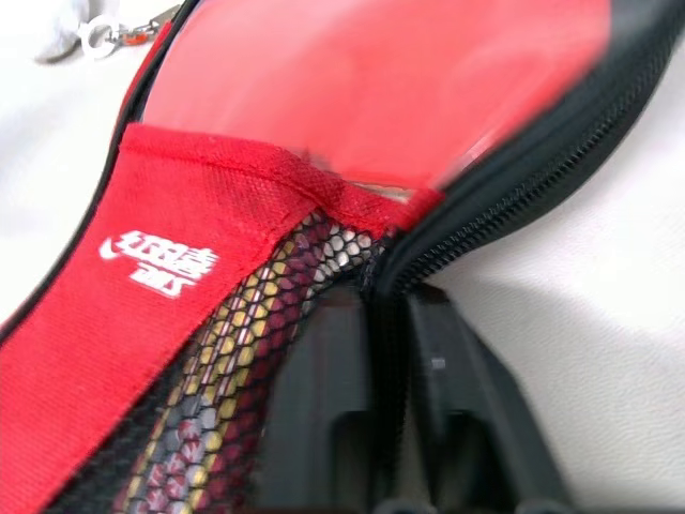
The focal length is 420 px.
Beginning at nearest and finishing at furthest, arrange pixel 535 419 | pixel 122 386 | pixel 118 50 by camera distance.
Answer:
pixel 535 419 → pixel 122 386 → pixel 118 50

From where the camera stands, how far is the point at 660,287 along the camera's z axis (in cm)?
9.1

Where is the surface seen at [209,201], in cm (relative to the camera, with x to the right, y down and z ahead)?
(-3.3, -1.3, 11.2)

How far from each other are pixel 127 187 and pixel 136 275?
0.111ft

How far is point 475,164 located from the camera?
87 mm

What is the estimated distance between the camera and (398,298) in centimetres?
8.2

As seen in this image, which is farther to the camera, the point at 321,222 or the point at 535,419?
the point at 321,222

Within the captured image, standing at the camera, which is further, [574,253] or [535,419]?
[574,253]

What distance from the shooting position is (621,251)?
96 millimetres

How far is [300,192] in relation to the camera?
0.102m

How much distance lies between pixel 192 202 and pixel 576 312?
0.323 ft

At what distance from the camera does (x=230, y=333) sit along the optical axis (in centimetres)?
8.5

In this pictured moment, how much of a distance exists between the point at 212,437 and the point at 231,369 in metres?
0.012

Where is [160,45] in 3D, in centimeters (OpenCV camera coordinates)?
(-7.8, -9.3, 19.0)

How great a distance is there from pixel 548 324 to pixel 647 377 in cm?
2.0

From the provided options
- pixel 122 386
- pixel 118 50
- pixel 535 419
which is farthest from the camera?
pixel 118 50

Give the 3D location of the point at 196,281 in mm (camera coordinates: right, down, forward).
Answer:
(-32, 7, 98)

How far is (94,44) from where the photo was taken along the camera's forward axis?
0.278 metres

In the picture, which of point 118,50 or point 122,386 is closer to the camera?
point 122,386

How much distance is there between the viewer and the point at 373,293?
0.275 feet

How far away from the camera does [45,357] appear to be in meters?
0.103
